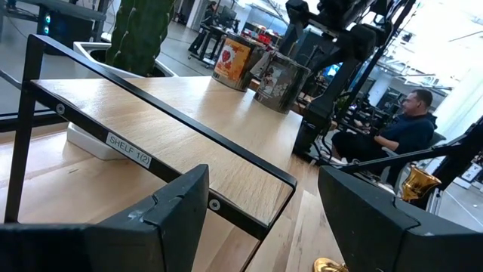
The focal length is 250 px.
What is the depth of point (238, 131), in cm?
27.2
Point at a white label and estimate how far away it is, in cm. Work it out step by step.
Position in the image: (116, 143)
Endpoints: (107, 137), (150, 163)
Size in the image = sqrt((150 - 107)^2 + (163 - 137)^2) = 50 px
Actual size ≈ 3.6 cm
Depth = focal length * actual size / size in the image = 250 * 3.6 / 50 = 18.0 cm
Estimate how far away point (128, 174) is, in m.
0.355
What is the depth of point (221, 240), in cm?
31.9
